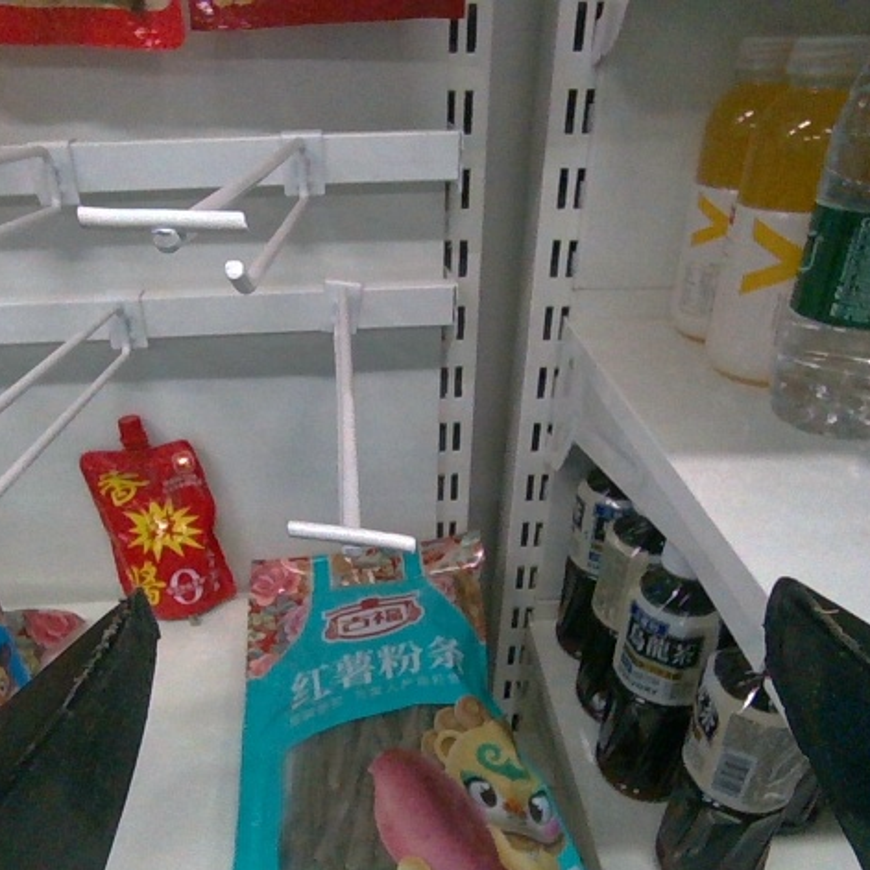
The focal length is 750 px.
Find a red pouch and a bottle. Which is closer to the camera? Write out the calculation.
Red pouch: at (157, 508), depth ~ 59.2 cm
Bottle: at (732, 120), depth ~ 43.5 cm
Depths: 43.5 < 59.2
Closer to the camera: bottle
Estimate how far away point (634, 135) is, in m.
0.495
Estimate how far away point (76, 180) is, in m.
0.448
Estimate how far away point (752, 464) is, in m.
0.369
